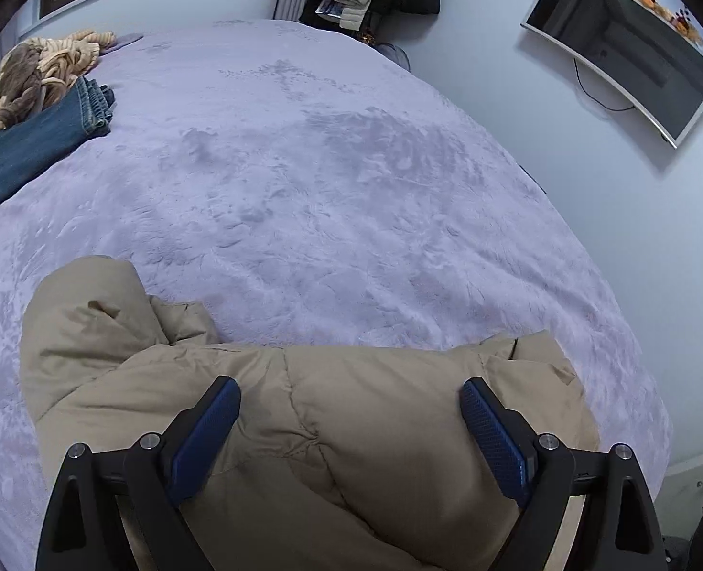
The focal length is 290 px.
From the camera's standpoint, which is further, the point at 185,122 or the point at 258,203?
the point at 185,122

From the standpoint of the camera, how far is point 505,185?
1.342 ft

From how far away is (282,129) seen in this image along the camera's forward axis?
0.358 metres

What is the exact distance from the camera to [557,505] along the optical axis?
0.039m

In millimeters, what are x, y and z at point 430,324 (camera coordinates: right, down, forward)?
(70, 34, 256)

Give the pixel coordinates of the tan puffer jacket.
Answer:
(329,430)

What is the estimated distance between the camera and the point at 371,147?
0.383 meters

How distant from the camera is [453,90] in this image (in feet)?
3.872

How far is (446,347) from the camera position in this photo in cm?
24.7

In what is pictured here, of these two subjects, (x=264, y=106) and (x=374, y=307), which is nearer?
(x=374, y=307)

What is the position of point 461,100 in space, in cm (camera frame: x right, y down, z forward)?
(53.2, -90.5, 116.1)

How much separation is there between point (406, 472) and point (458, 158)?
439 millimetres

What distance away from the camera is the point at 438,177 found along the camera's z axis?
0.378 m

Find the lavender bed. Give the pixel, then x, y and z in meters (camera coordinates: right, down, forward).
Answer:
(348,200), at (-0.003, -0.092, 0.313)

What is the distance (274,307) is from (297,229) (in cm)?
8.3

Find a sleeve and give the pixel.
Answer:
(84, 315)

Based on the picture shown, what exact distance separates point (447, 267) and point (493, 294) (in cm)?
5.8

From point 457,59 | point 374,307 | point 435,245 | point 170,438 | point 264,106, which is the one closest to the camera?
point 170,438

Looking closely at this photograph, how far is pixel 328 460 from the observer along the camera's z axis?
10.6cm

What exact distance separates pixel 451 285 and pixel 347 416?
0.203 metres
